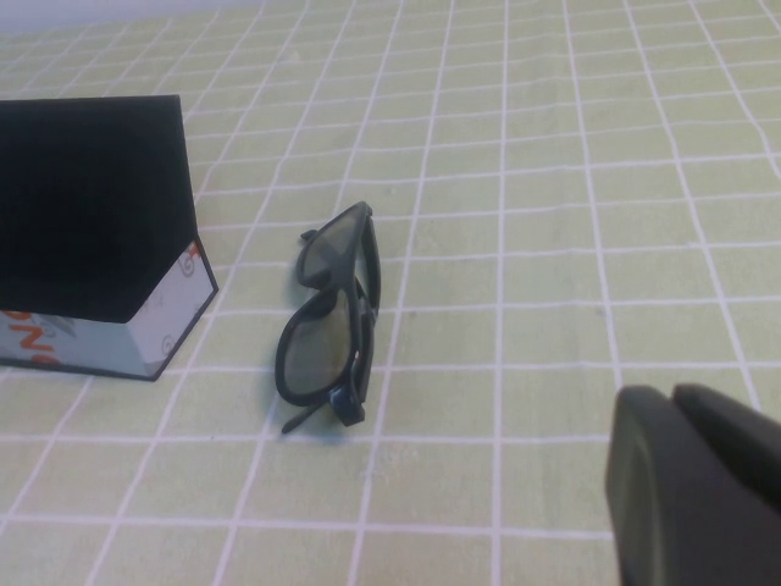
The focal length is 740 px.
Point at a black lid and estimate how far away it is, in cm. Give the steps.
Position in the image: (99, 210)
Opposite edges: (98, 99), (98, 320)
Span in the image = 320 - 99 = 221 px
Real span ~ 10.7 cm
Distance = focal length * real span / span in the image = 740 * 10.7 / 221 = 35.8 cm
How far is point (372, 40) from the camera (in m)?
0.65
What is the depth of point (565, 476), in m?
0.28
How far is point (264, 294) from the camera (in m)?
0.39
